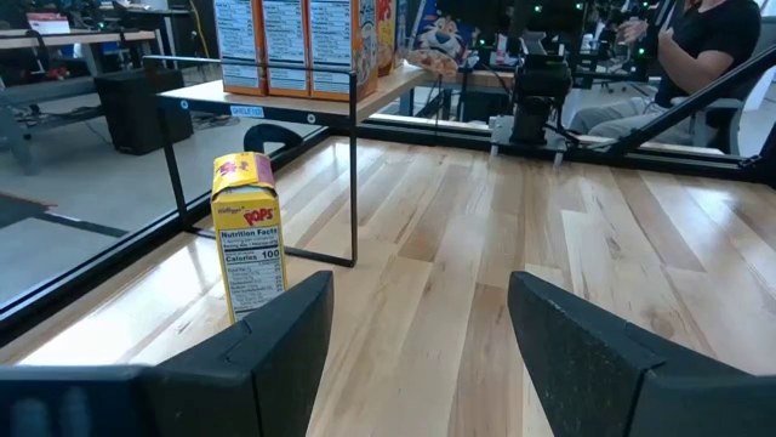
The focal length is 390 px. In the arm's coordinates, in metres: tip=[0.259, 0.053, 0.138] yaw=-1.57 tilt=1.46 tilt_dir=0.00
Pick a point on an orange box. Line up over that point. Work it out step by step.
Orange box: at (343, 18)
Spot straight below the gripper: below the image
Offset right in the image ≈ -0.051 m
Offset up in the image ≈ 0.269 m
Image right, in the arm's axes = (cos(yaw), sin(yaw)) = (cos(-1.57), sin(-1.57)) = (0.001, -1.000)
Image up, in the arm's axes = (-sin(yaw), cos(yaw)) = (1.000, 0.001)
Move = offset right × image right + offset up × image up = -0.051 × (0.001, -1.000) + 0.269 × (1.000, 0.001) = (0.269, 0.051) m
Goal = tip + move = (0.259, 0.053) + (0.269, 0.051) = (0.528, 0.104) m
Distance to move = √(0.269² + 0.051²) = 0.274 m
Lined up to begin with (within 0.02 m)? 0.274 ≥ 0.02, so no
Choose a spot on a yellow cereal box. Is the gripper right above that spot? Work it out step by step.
Yellow cereal box: at (246, 205)
Spot straight below the gripper: below the image
Offset right in the image ≈ -0.098 m
Offset up in the image ≈ 0.129 m
Image right, in the arm's axes = (cos(yaw), sin(yaw)) = (cos(-1.57), sin(-1.57)) = (0.001, -1.000)
Image up, in the arm's axes = (-sin(yaw), cos(yaw)) = (1.000, 0.001)
Move = offset right × image right + offset up × image up = -0.098 × (0.001, -1.000) + 0.129 × (1.000, 0.001) = (0.129, 0.098) m
Goal = tip + move = (0.259, 0.053) + (0.129, 0.098) = (0.388, 0.151) m
Distance to move = √(0.129² + 0.098²) = 0.162 m
Lined up (within 0.02 m)? 0.162 ≥ 0.02, so no
